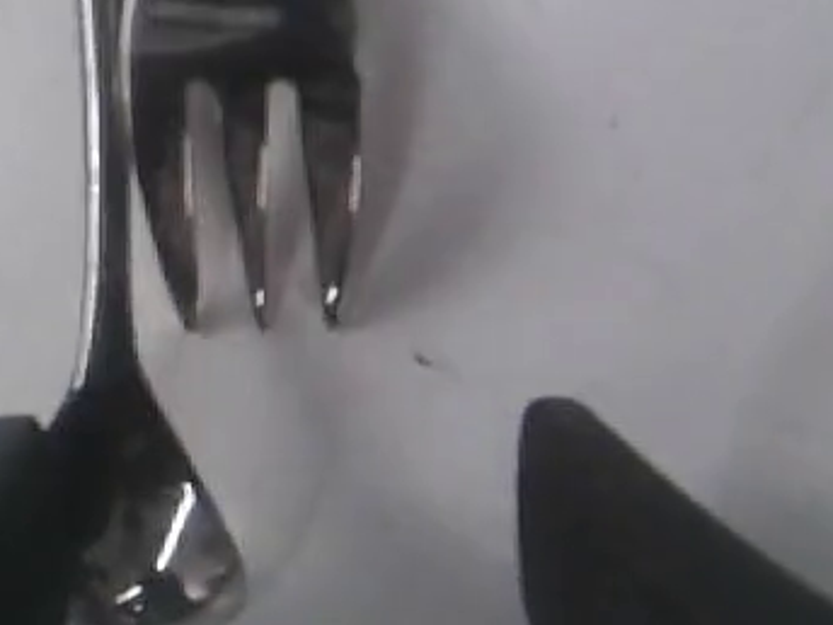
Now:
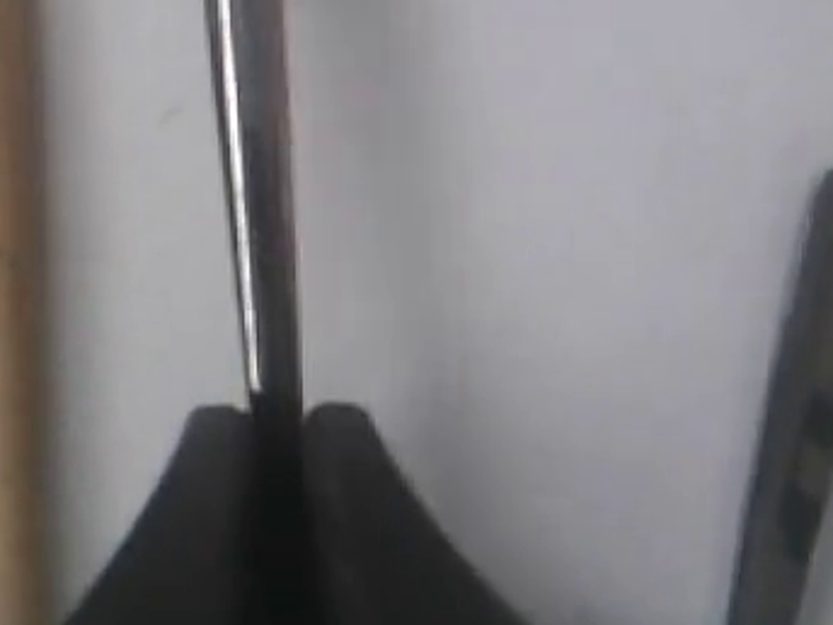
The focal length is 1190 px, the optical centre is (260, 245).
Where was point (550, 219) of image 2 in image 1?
out of view
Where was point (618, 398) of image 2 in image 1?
out of view
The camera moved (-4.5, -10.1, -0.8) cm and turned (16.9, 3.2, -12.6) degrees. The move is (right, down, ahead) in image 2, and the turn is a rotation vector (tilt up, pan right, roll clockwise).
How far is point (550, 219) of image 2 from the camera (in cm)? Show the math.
In image 1: out of view, so can't triangulate
Depth ≈ 14.4 cm
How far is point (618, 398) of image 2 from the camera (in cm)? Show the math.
In image 1: out of view, so can't triangulate
Depth ≈ 14.5 cm
